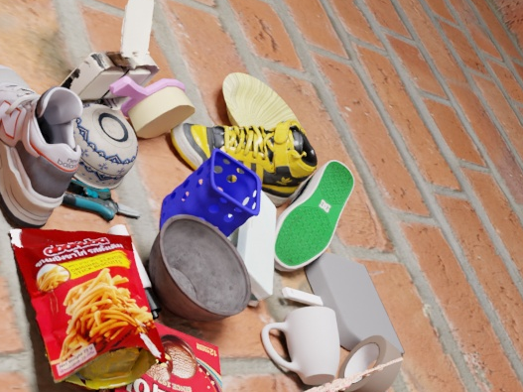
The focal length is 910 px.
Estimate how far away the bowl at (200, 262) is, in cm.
113.7
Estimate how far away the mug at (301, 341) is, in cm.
121.9
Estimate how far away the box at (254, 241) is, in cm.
129.0
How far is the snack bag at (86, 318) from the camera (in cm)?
98.5
